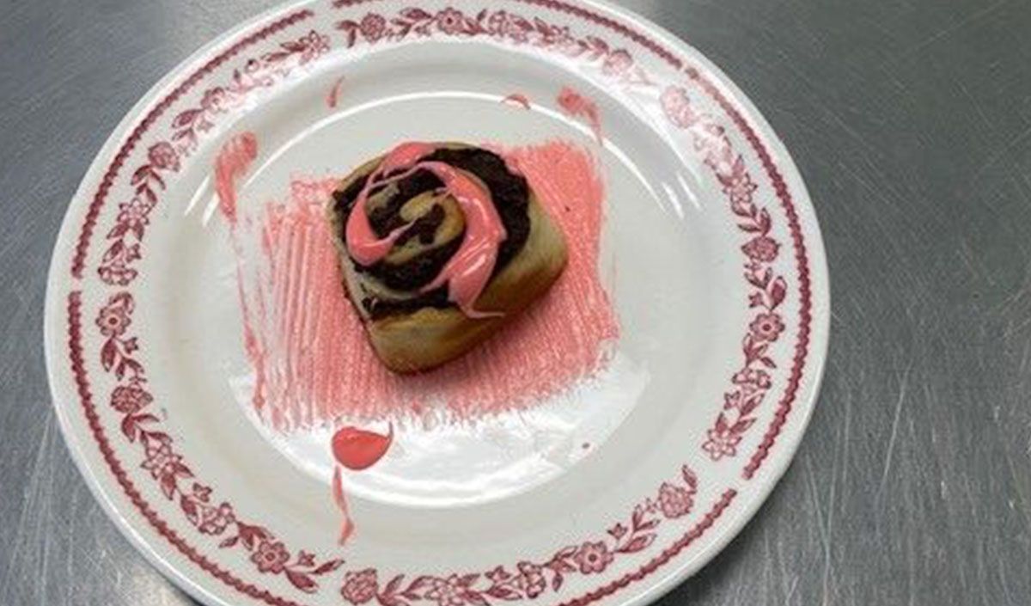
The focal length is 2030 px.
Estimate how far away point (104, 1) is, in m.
0.714
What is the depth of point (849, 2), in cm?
71.0
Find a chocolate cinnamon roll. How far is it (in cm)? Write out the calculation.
Position in the image: (442, 248)
Endpoints: (350, 300), (534, 195)
Span in the image = sqrt((534 - 350)^2 + (300 - 195)^2) = 212 px
Actual span ≈ 6.2 cm
Distance from the camera = focal length * actual span / span in the image = 2030 * 6.2 / 212 = 59.4 cm
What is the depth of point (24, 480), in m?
0.615
